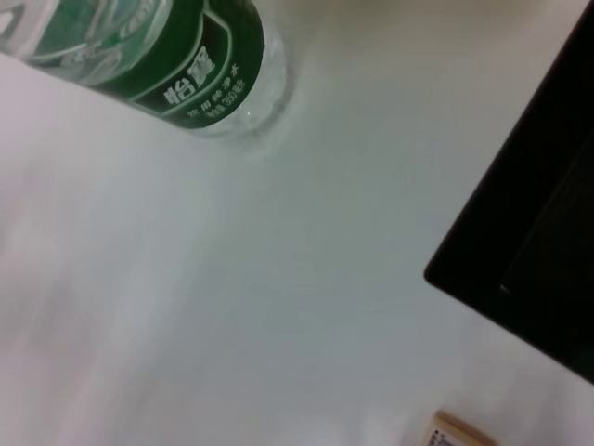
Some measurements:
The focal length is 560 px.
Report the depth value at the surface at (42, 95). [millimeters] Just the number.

311

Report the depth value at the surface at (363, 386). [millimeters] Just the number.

216

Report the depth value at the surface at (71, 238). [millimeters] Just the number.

290

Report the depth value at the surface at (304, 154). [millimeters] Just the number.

237

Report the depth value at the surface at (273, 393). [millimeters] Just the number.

232

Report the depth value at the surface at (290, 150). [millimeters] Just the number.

240

